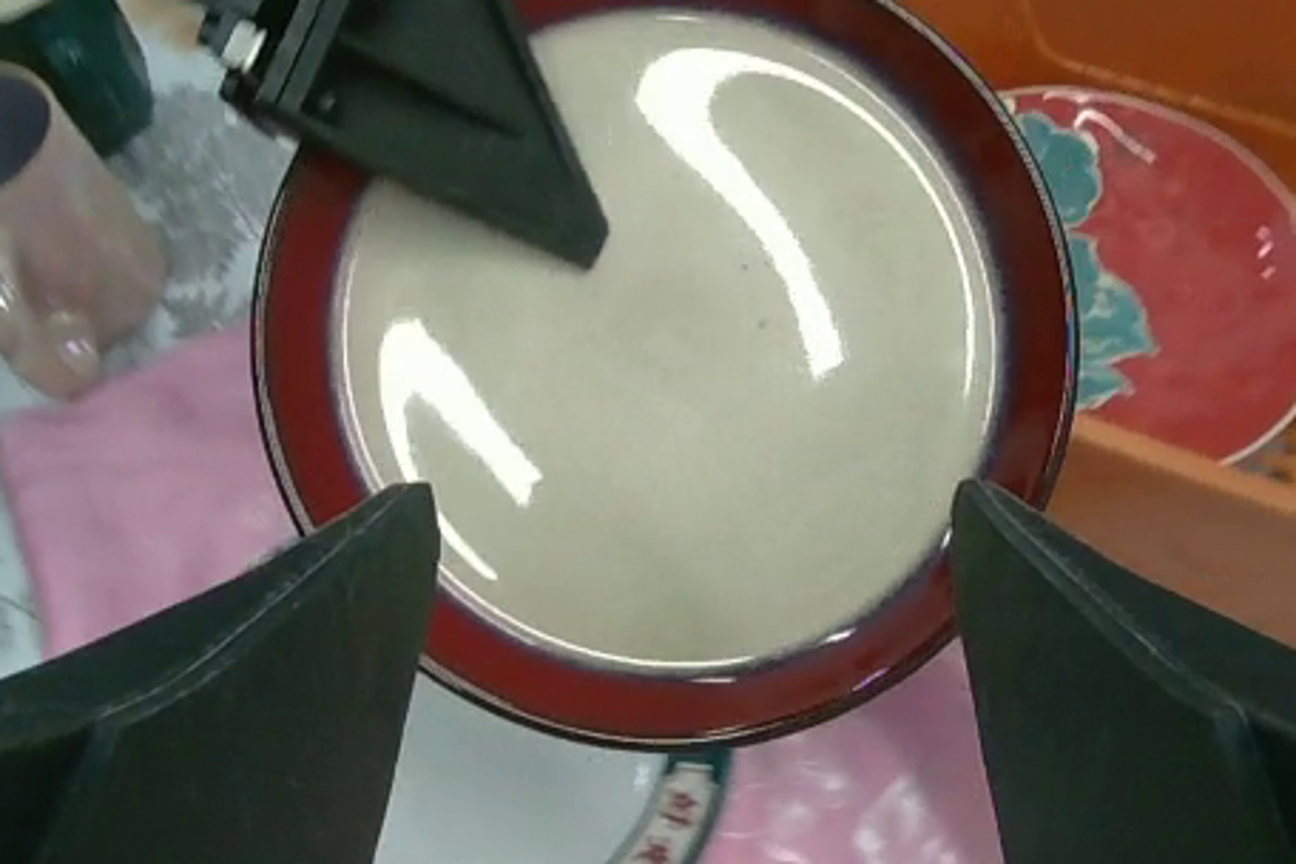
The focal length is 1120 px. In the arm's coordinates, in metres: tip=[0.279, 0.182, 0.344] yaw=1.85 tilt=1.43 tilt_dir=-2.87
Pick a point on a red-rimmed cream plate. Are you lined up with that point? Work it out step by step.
Red-rimmed cream plate: at (692, 450)
Where the gripper would land if lowered vertically: (673, 733)
Offset right in the image ~ 0.004 m
Offset up in the image ~ 0.068 m
Image right, in the arm's axes = (cos(yaw), sin(yaw)) = (cos(1.85), sin(1.85)) = (-0.276, 0.961)
Image up, in the arm's axes = (-sin(yaw), cos(yaw)) = (-0.961, -0.276)
Move = offset right * image right + offset up * image up = 0.004 * (-0.276, 0.961) + 0.068 * (-0.961, -0.276) = (-0.066, -0.015) m
Goal = tip + move = (0.279, 0.182) + (-0.066, -0.015) = (0.213, 0.167) m
Length of the move = sqrt((-0.066)**2 + (-0.015)**2) = 0.068 m
Lined up (within 0.02 m)? 0.068 >= 0.02, so no
